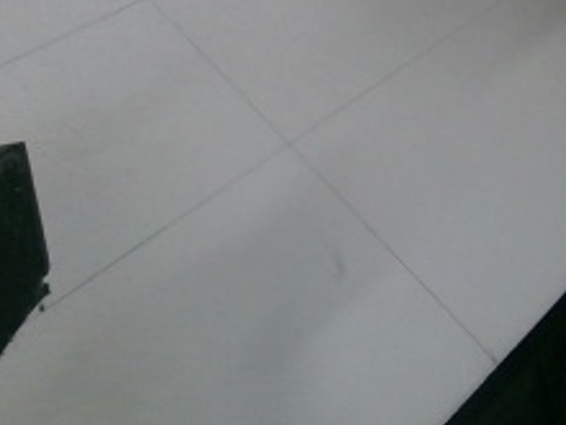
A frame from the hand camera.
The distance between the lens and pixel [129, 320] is 0.17 m.
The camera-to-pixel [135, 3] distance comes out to 0.23 m.
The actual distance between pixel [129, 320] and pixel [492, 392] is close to 0.12 m.
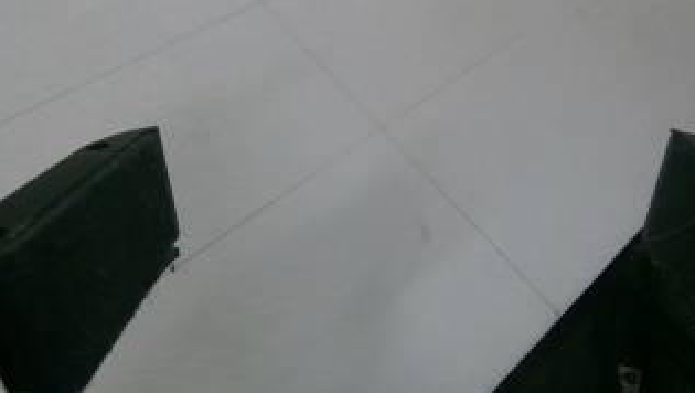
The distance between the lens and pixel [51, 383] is 0.06 m.
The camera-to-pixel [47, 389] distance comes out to 0.06 m.
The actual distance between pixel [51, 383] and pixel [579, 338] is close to 0.19 m.
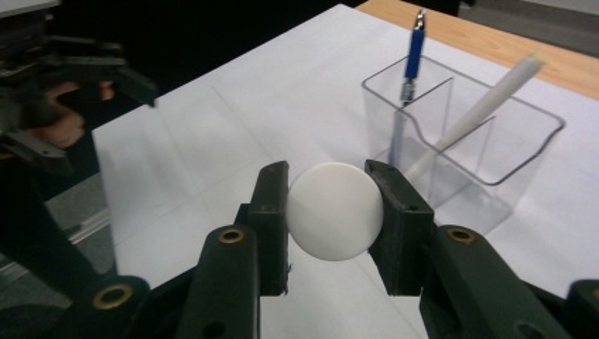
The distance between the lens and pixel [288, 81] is 0.46 m.
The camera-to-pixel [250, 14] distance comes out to 0.80 m.
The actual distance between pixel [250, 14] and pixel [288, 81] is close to 0.45 m.
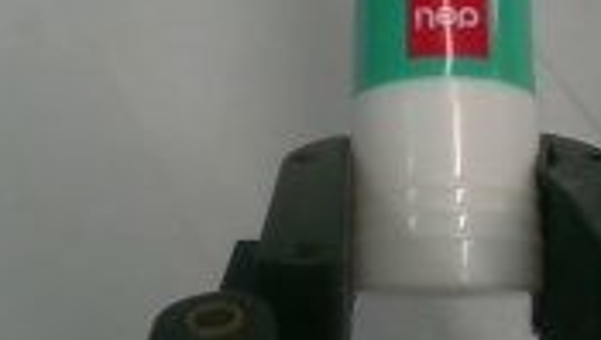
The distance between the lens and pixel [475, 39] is 0.08 m.
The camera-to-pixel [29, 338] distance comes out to 0.17 m.
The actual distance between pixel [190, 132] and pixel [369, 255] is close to 0.11 m.
